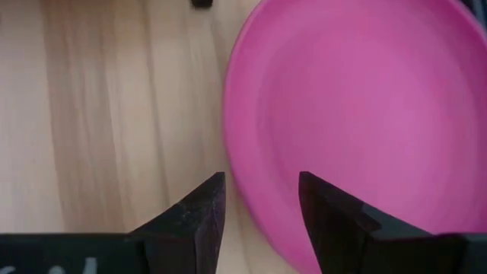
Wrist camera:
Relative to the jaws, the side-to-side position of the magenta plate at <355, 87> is 6.5 cm right.
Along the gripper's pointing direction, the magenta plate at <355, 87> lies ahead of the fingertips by 7.1 cm.
